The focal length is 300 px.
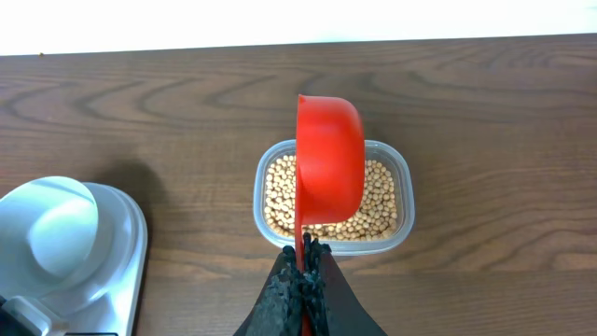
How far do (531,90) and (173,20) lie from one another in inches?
21.08

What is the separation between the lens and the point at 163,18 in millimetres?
439

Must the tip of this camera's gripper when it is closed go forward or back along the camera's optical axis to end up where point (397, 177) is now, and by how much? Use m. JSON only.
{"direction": "forward", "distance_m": 0.229}

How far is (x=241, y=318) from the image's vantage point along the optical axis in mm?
326

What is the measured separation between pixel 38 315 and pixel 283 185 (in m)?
0.22

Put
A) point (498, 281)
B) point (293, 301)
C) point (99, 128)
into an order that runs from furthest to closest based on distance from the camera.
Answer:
1. point (99, 128)
2. point (498, 281)
3. point (293, 301)

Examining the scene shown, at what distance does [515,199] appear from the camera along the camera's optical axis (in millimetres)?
371

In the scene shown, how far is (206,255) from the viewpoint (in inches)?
13.93

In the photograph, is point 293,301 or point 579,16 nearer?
point 293,301

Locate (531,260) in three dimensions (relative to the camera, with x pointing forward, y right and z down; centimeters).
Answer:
(34.1, 26.8, 10.7)

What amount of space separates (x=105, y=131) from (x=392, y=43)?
1.486ft

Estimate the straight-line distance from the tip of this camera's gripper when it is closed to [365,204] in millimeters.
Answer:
246

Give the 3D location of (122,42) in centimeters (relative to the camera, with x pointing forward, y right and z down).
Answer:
(47.6, -27.5, -19.7)

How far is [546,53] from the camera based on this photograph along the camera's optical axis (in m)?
0.47

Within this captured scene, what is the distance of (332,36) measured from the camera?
47.9 cm

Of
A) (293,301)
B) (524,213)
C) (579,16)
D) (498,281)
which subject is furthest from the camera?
(579,16)

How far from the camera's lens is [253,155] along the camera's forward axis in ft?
1.33

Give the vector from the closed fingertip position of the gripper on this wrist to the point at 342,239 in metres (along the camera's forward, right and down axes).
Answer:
(0.214, 0.048, 0.039)

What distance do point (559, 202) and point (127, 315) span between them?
20.19 inches

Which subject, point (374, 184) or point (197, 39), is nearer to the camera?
point (374, 184)

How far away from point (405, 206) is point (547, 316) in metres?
0.20

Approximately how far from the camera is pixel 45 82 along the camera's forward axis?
1.527 ft

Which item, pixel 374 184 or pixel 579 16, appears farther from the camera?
pixel 579 16

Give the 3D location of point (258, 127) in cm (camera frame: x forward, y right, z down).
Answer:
(42.5, -5.2, -5.5)

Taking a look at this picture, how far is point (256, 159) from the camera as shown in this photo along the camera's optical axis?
404mm

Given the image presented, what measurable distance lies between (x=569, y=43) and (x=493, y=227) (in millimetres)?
349

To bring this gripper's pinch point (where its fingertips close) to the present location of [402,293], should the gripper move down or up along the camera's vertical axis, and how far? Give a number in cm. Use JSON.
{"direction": "down", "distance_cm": 10.5}
